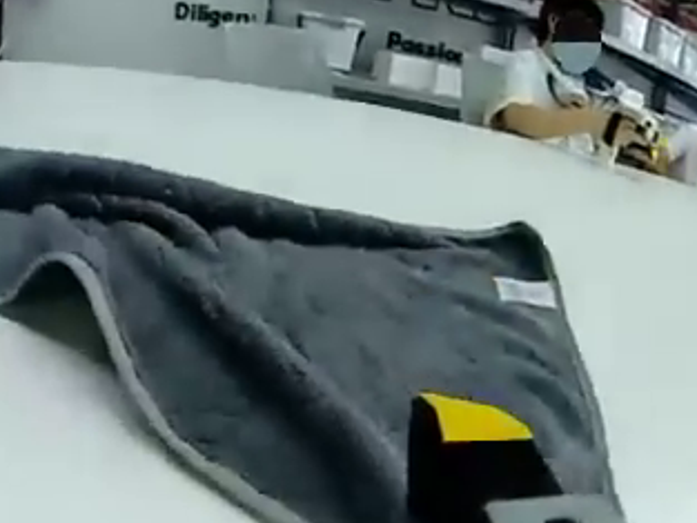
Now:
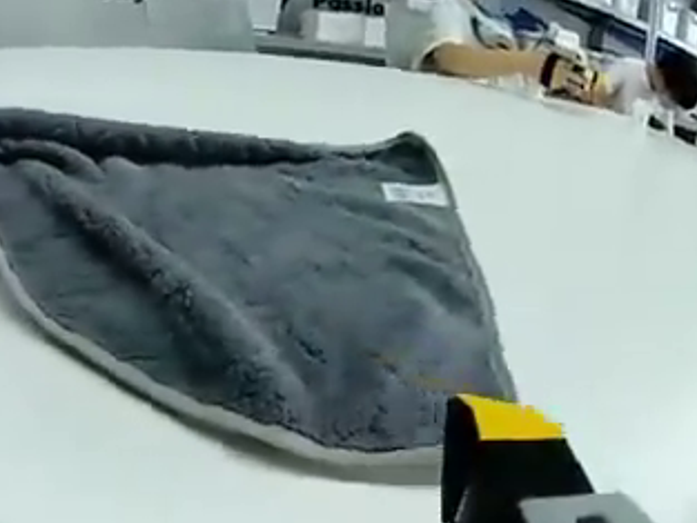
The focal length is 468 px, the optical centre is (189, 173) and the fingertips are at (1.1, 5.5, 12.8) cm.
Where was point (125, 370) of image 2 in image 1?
[272, 509]
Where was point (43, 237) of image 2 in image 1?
[161, 328]
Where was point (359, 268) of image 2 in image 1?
[485, 382]
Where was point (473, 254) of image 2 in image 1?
[584, 368]
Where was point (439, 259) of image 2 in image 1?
[556, 373]
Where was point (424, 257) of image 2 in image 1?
[543, 370]
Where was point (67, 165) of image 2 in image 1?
[178, 234]
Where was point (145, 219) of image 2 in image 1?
[273, 313]
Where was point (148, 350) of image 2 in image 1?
[296, 487]
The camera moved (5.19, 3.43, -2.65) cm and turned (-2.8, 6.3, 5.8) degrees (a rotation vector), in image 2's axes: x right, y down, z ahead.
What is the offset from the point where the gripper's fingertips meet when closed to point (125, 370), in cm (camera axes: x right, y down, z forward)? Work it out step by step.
Same point in image 1: (272, 509)
Lens distortion: too large to triangulate
Depth by eye ≈ 17.4 cm
Right of the camera ≈ -2.6 cm
Down from the camera ≈ 7.9 cm
From the fingertips = (right, down, depth) − fingertips = (-2.6, 7.9, 17.4) − (1.1, 5.5, 12.8) = (-3.7, 2.4, 4.6) cm
Between the fingers? no
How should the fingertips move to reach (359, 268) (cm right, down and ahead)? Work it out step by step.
Same point in image 1: (485, 382)
Lens distortion: too large to triangulate
Depth by eye ≈ 24.1 cm
Right of the camera ≈ 9.3 cm
Down from the camera ≈ 5.2 cm
From the fingertips = (right, down, depth) − fingertips = (9.3, 5.2, 24.1) − (1.1, 5.5, 12.8) = (8.2, -0.3, 11.3) cm
Between the fingers? no
